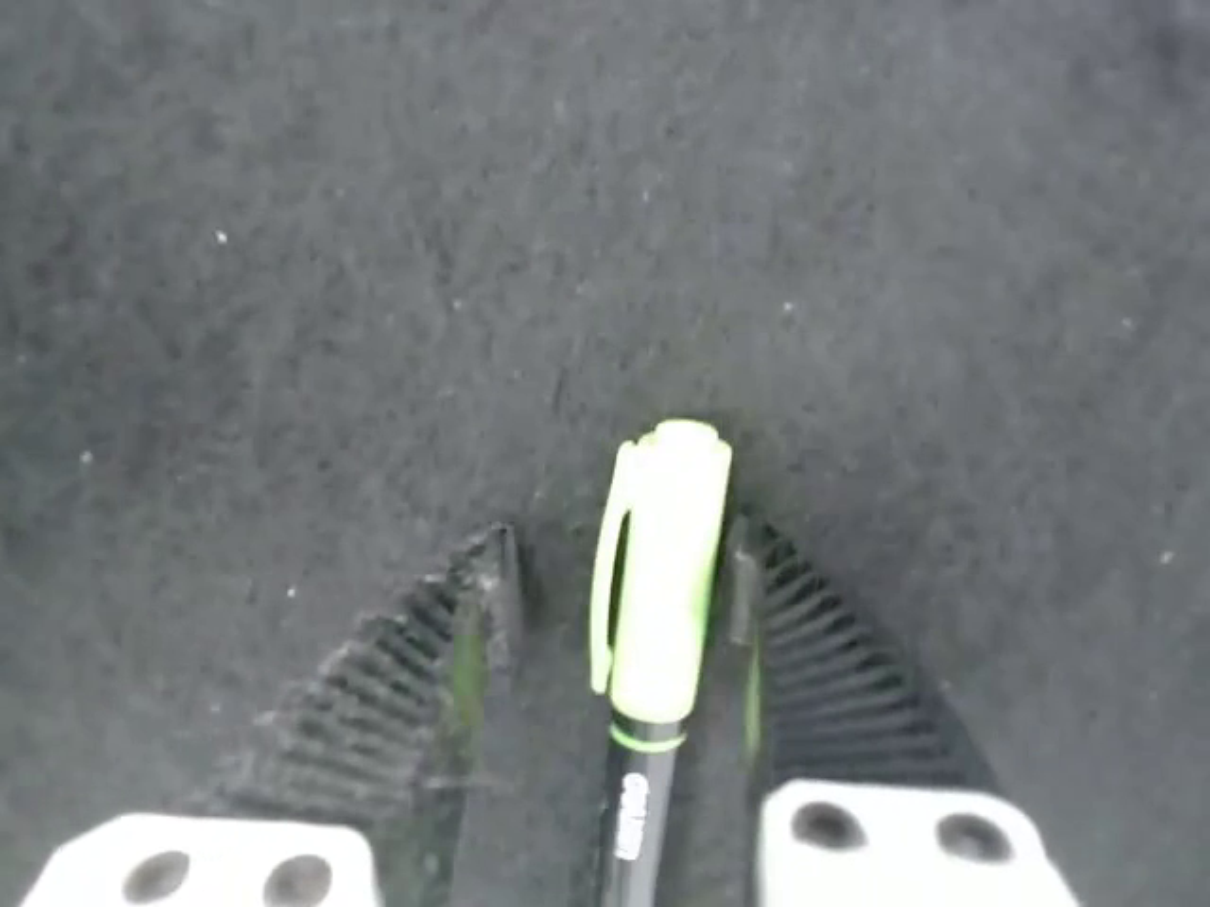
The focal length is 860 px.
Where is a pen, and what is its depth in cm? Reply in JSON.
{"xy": [670, 473], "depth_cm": 11.6}
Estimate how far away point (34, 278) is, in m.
0.111
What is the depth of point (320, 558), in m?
0.124
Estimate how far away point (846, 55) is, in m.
0.104
